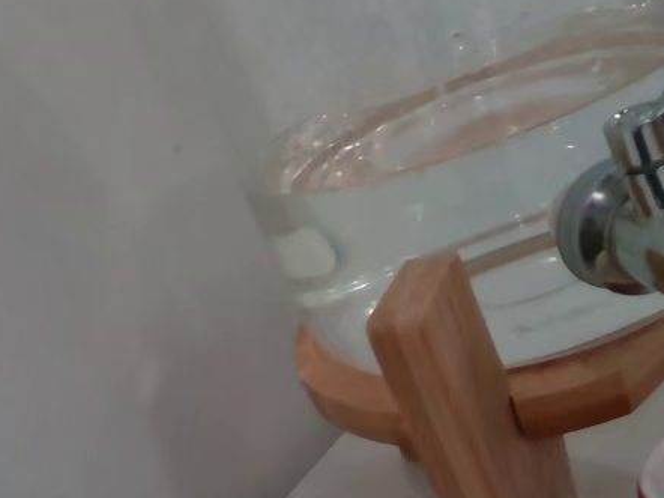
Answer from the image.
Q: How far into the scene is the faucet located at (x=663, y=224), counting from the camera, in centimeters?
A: 19.5 centimeters
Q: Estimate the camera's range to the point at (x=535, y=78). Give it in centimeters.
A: 26.2 centimeters
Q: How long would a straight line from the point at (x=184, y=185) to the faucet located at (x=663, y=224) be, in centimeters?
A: 24.0 centimeters
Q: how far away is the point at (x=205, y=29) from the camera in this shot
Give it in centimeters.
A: 40.2 centimeters
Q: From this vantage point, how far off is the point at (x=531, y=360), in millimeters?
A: 236 millimeters
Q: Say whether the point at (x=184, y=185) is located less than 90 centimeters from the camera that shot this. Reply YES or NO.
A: YES
